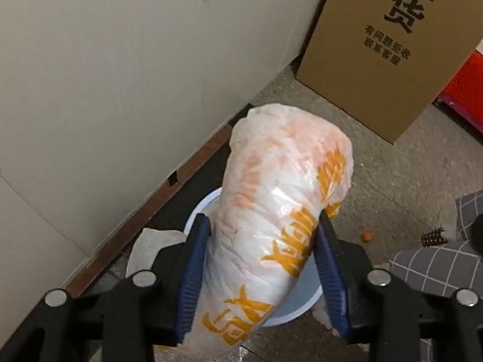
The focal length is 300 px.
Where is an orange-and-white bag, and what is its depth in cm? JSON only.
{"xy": [290, 162], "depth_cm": 10.9}
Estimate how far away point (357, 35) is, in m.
0.830
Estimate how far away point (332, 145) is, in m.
0.120
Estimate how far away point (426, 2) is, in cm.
64.5
